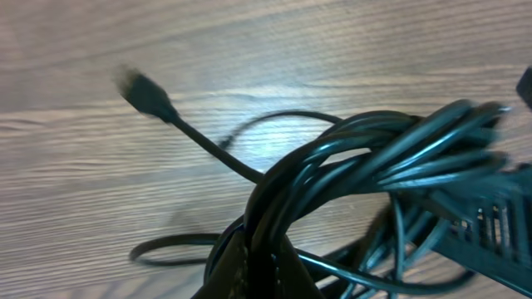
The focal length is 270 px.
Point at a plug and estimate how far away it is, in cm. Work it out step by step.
Location: (143, 94)
Edge pixels: (119, 75), (174, 119)
Apparent span = sqrt((174 - 119)^2 + (119 - 75)^2) = 70 px
Real span ≈ 6.8 cm
Distance from the camera = focal length * real span / apparent span = 270 * 6.8 / 70 = 26.2 cm
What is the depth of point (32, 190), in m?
0.235
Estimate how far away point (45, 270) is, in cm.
22.8
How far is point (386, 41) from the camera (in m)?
0.299
